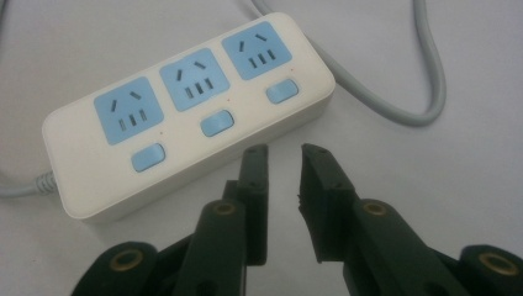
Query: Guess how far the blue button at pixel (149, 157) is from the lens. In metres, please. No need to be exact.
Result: Somewhere near 0.15 m.
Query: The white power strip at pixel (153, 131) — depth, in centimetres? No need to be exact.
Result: I'd say 15 cm.
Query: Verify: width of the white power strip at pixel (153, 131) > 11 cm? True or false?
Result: false
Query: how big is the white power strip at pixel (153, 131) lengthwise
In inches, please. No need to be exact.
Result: It measures roughly 6 in.
